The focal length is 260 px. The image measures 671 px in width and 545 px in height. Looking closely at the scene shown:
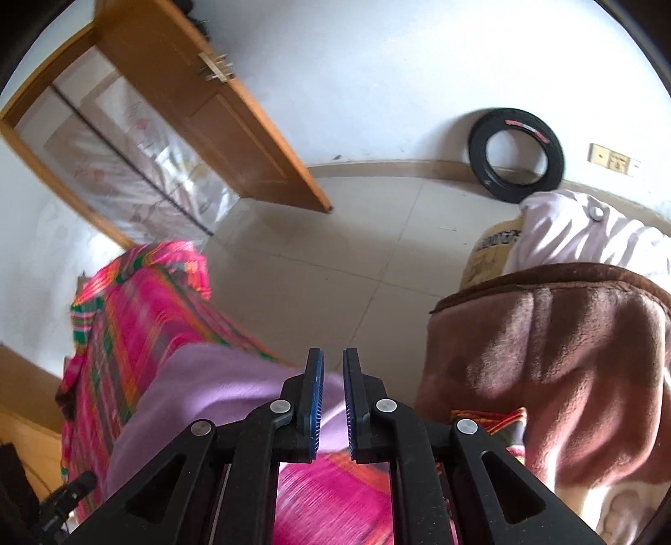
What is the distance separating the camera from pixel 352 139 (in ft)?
3.73

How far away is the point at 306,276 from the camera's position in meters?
1.16

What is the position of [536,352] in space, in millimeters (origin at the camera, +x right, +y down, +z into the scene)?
(246, 78, 239)

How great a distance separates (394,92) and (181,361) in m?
1.08

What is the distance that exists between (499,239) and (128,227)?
1921 mm

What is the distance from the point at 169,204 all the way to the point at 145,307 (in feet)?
5.49

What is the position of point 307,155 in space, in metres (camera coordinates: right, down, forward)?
(-0.160, -0.801, 1.408)

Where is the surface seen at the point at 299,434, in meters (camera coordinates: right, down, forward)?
(-0.011, 0.045, 0.071)

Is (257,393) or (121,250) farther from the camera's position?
(121,250)

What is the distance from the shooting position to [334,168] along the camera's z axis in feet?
4.50

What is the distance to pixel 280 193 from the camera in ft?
4.67

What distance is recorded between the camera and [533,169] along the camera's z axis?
0.71m

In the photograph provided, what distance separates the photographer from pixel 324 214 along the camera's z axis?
130.9cm

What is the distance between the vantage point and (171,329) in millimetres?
213

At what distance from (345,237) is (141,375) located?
3.417ft

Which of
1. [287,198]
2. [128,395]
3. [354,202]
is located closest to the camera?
[128,395]

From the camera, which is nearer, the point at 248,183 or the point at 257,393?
the point at 257,393

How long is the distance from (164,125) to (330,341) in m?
1.82

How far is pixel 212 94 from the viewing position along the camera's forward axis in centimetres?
77.9

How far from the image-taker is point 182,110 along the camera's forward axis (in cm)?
101.2

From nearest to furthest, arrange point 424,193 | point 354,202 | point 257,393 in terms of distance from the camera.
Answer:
point 257,393, point 424,193, point 354,202

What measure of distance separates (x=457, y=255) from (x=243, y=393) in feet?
2.97

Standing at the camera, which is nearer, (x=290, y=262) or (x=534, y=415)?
(x=534, y=415)
